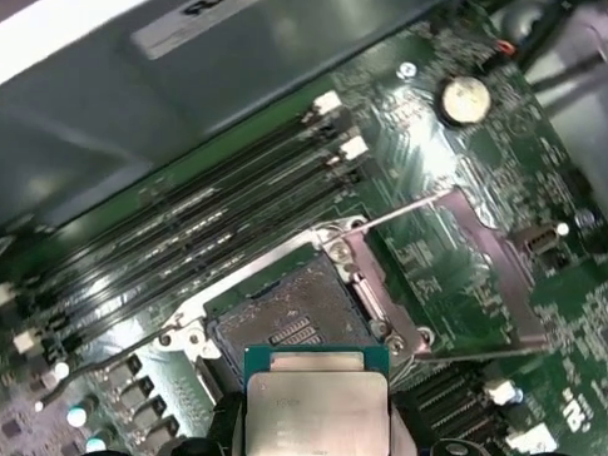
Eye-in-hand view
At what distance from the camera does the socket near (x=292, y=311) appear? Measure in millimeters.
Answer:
About 209 millimeters
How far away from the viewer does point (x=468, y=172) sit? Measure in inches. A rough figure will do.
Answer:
About 9 inches
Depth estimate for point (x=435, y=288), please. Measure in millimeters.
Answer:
About 217 millimeters
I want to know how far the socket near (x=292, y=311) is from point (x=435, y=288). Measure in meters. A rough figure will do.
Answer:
About 0.06 meters
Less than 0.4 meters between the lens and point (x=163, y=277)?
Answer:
Yes
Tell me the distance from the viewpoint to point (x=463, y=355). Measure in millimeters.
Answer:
About 219 millimeters
